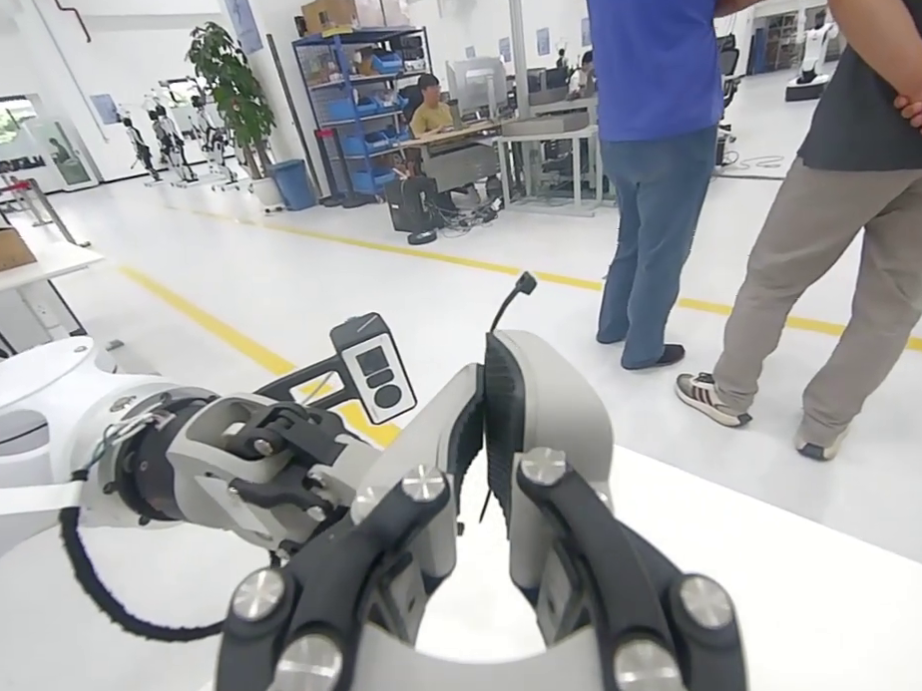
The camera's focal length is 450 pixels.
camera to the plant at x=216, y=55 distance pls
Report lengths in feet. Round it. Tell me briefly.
It's roughly 15ft from the lens.

